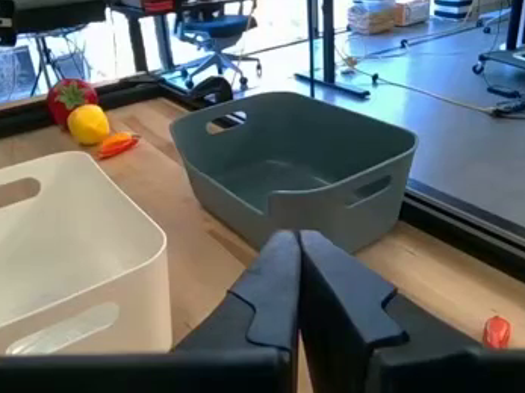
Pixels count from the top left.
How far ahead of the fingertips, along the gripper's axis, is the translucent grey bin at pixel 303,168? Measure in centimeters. 37.2 cm.
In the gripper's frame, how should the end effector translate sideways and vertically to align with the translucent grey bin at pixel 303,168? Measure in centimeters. Right by 3.6 cm / down by 12.1 cm.
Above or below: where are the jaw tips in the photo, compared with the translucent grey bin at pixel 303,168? Below.
